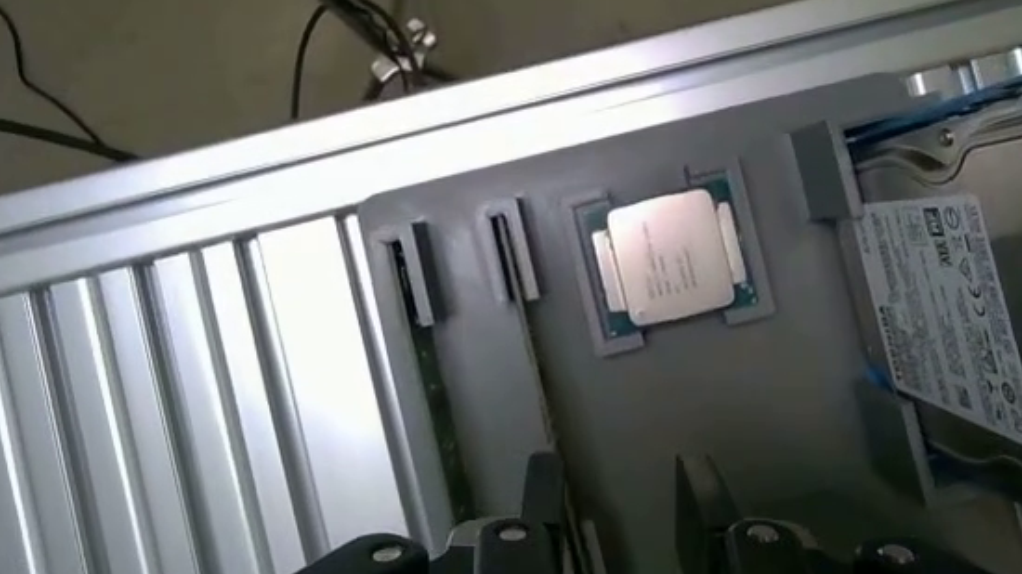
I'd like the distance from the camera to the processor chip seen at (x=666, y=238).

25.5 centimeters

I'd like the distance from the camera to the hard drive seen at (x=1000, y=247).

16.6 centimeters

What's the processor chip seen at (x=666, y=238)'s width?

3.8 centimeters

